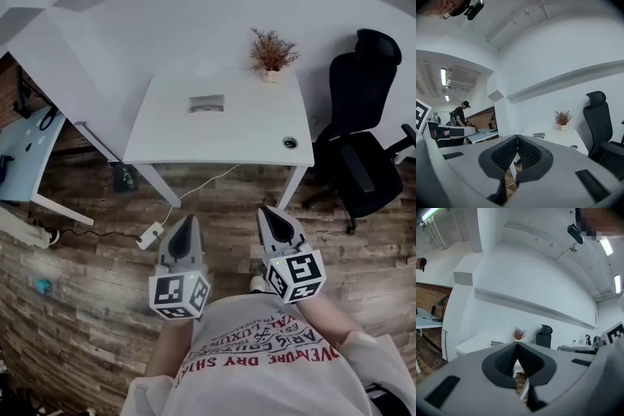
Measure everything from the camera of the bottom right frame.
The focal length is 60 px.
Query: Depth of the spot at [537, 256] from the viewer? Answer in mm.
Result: 1249 mm.
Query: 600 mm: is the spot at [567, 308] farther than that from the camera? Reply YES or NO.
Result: YES.
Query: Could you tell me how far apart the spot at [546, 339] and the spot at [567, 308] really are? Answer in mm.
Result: 881 mm.
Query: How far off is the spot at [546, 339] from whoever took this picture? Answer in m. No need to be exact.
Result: 1.04 m.
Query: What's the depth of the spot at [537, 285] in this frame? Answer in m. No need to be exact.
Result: 1.09 m.
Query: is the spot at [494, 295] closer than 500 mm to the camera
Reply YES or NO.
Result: NO.
